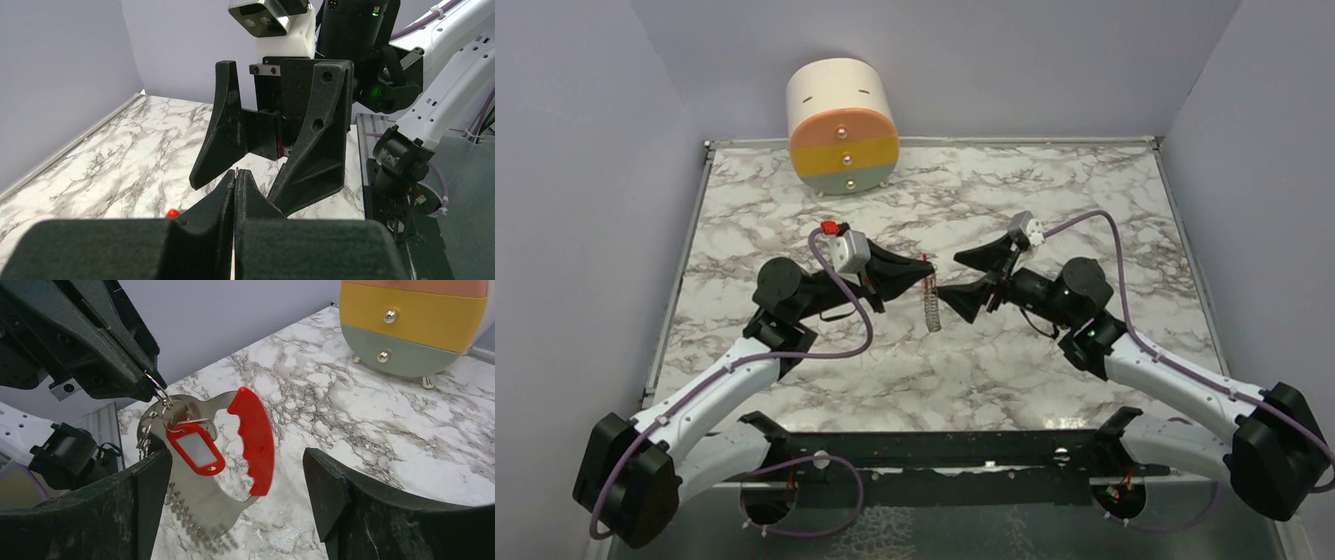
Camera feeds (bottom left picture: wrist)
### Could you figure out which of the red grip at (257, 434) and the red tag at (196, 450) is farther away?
The red grip.

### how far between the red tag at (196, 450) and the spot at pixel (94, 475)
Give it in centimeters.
roughly 39.1 cm

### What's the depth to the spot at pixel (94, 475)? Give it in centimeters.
Roughly 44.2 cm.

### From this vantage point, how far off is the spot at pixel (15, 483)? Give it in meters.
It's about 0.565 m away.

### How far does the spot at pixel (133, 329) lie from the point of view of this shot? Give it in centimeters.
17.6 cm or so.

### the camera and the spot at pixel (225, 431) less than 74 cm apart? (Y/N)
Y

